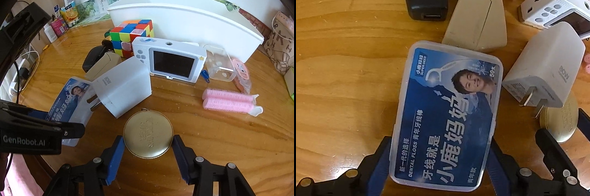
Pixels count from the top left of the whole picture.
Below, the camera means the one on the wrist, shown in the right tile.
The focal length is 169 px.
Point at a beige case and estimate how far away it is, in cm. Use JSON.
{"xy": [476, 18], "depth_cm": 10.5}
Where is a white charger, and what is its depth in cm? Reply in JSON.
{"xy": [546, 69], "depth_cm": 8.1}
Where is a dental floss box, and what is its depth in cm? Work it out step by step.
Location: (446, 116)
Edges: (397, 110), (495, 126)
Span in pixels = √((495 − 397)² + (126 − 110)²) = 99 px
Physical span ≈ 5.8 cm
Distance from the camera = focal length × physical span / span in pixels = 169 × 5.8 / 99 = 9.9 cm
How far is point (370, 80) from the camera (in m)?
0.122
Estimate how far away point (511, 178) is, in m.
0.072
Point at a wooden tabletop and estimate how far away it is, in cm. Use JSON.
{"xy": [313, 36], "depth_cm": 11.6}
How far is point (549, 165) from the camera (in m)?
0.101
